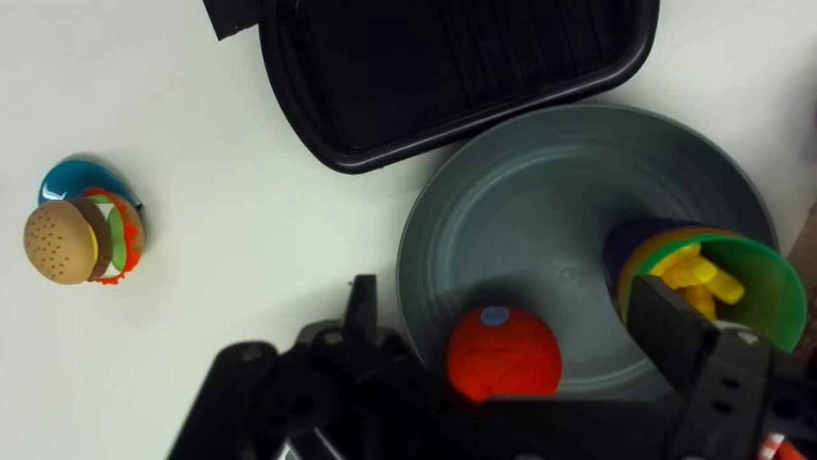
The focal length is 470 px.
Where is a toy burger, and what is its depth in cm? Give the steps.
Location: (83, 240)
Edge pixels: (83, 191), (83, 281)
Span in the image = 281 - 191 = 90 px
True span ~ 7.3 cm
Distance from the camera = focal length * true span / span in the image = 470 * 7.3 / 90 = 38.1 cm
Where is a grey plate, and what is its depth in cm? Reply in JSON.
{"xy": [579, 168], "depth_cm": 33.6}
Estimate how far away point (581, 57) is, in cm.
31.8
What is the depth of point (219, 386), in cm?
9.7
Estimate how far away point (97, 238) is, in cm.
35.6
